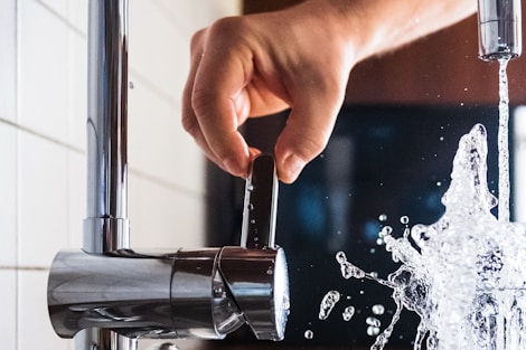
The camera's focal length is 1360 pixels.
please estimate depth for the point at 500,312
(in m) Tell me briefly.
Close to 0.779m.
Let me know the depth of the chrome cylinder at 170,294. (in m) Tell me briefly.
About 0.716m.
which one is more distant the faucet lever handle or the point at 411,160
Tell me briefly.
The point at 411,160 is further away.
How long would a straight line from the faucet lever handle at 260,205 to the chrome cylinder at 170,294 be? (in m) Tell me briefly.
My estimate is 0.091m.
How far away does the point at 424,18 sit from the point where this was shot? (in m) Tell me briefly.
1.071m from the camera.
Estimate the distance from the camera to the point at 461,328. (in m) Tell me briefly.
Somewhere near 0.785m.
